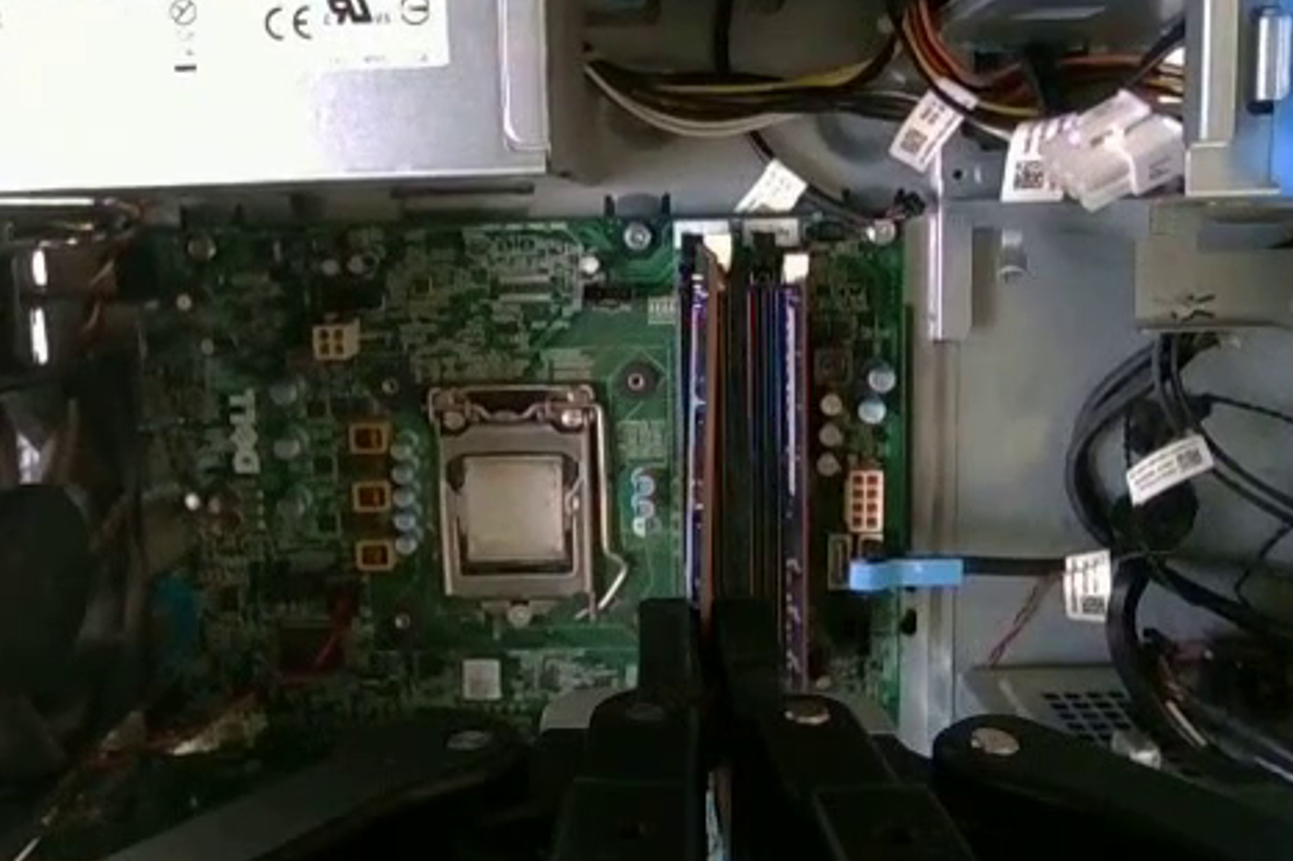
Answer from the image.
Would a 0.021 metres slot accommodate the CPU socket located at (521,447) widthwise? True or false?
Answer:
False
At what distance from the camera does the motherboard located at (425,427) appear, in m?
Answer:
From where the picture was taken, the motherboard located at (425,427) is about 0.334 metres away.
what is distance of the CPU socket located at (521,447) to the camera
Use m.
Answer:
The depth of the CPU socket located at (521,447) is 0.330 metres.
